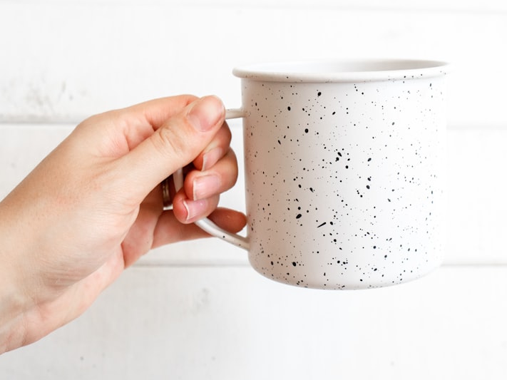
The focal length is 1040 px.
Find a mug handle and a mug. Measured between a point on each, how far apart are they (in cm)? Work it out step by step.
Mug handle: pixel (205, 221), depth ≈ 43.0 cm
Mug: pixel (342, 170), depth ≈ 38.1 cm
Offset across the image ≈ 5.7 cm
Depth offset = 43.0 − 38.1 = 4.9 cm
Distance = √(offset across the image² + depth offset²) = √(5.7² + 4.9²) = 7.5 cm
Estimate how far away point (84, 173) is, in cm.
40.2
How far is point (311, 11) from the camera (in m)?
0.506
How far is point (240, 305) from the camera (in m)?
0.504
